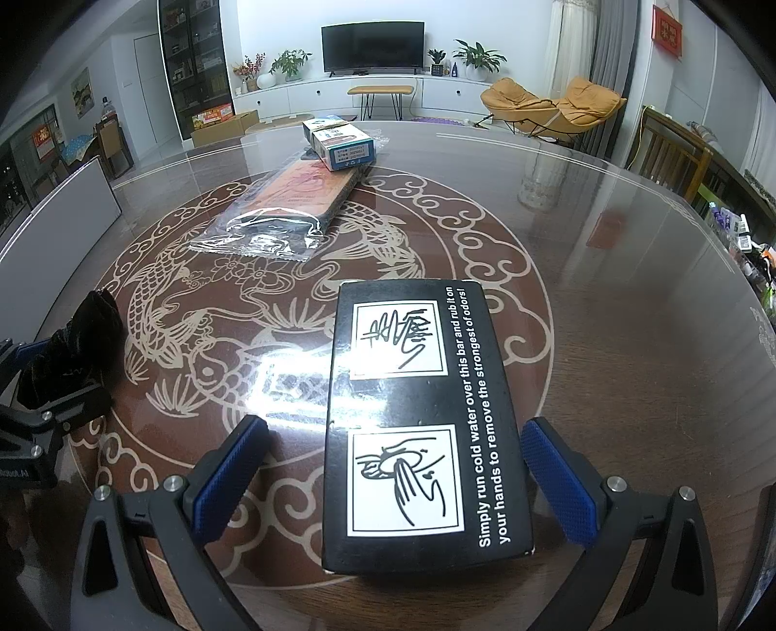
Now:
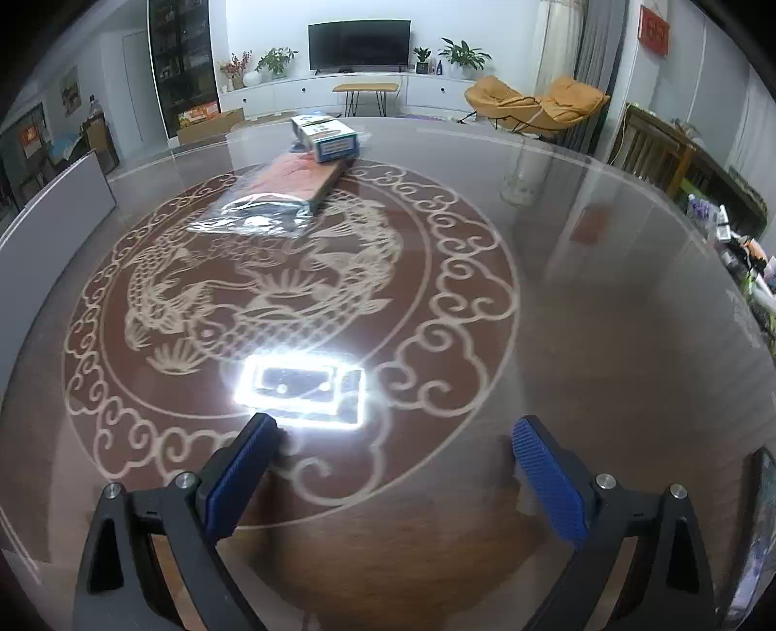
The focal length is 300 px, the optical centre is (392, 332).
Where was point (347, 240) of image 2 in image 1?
[363, 264]
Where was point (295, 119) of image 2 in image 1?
[307, 123]
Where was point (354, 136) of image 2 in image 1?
[370, 142]
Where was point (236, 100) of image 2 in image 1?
[250, 102]
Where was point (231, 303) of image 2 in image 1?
[234, 337]
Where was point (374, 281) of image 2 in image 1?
hidden
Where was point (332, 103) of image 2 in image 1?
[347, 105]
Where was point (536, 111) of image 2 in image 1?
[553, 114]
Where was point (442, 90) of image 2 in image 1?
[457, 92]
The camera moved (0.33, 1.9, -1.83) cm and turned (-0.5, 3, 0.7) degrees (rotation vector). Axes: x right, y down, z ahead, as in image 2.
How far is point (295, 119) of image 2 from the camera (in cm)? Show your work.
Same point in image 1: (307, 123)
Lens distortion: too large to triangulate
Estimated depth ≈ 28.0 cm
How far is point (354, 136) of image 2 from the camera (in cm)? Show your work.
Same point in image 1: (370, 142)
Lens distortion: too large to triangulate
Estimated depth ≈ 23.0 cm
